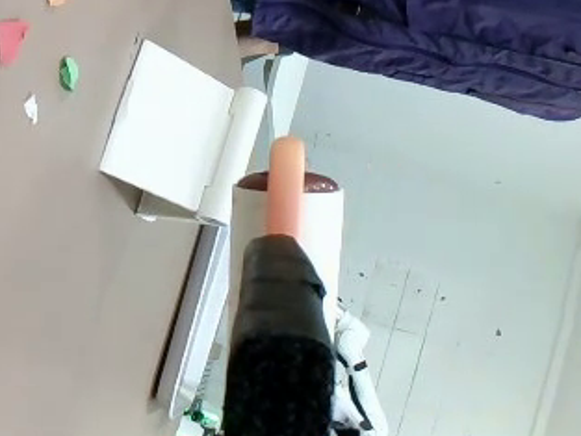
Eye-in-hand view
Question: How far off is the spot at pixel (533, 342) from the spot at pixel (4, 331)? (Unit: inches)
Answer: 152 in

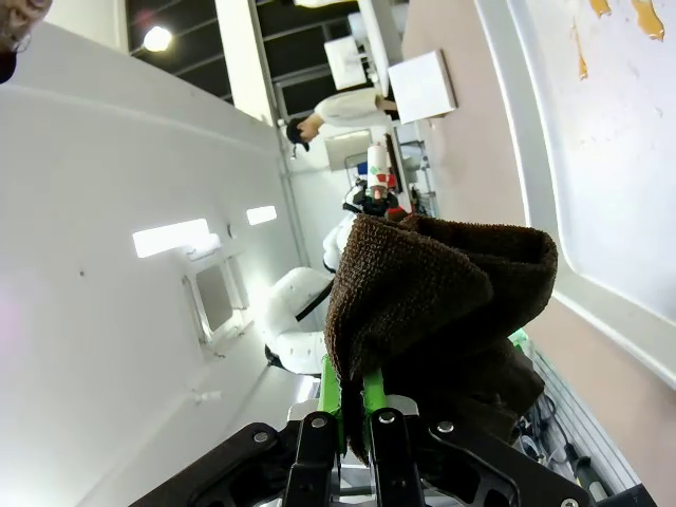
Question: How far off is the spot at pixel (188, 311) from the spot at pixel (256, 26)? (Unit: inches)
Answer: 200 in

